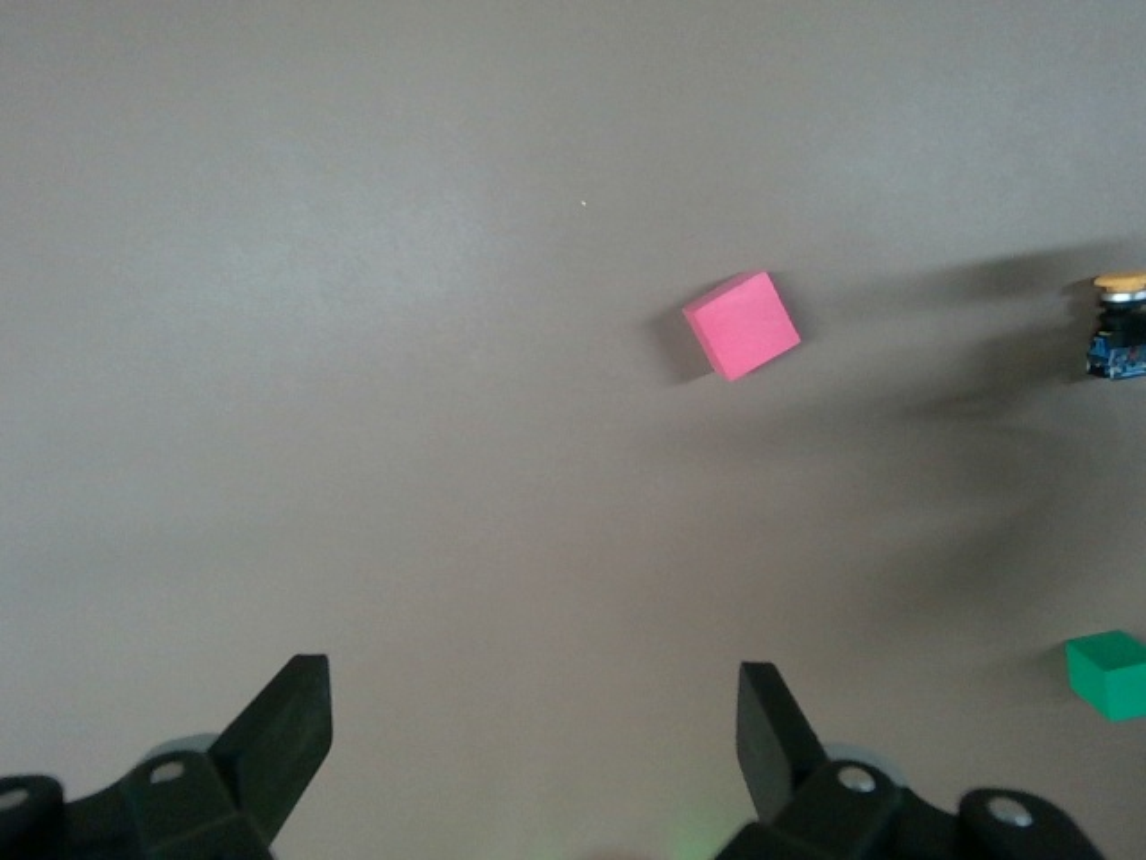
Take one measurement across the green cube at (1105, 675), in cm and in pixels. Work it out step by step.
Actual span ≈ 7.2 cm
Edges: (1105, 633), (1105, 715)
Apparent span = 715 - 633 = 82 px
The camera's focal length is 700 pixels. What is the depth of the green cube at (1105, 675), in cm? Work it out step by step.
Depth = focal length * actual span / apparent span = 700 * 7.2 / 82 = 61.5 cm
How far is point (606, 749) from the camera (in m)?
0.653
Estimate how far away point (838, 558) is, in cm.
60.6
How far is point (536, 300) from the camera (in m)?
0.560
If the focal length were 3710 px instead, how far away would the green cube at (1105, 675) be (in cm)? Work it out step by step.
Depth = focal length * actual span / apparent span = 3710 * 7.2 / 82 = 325.8 cm
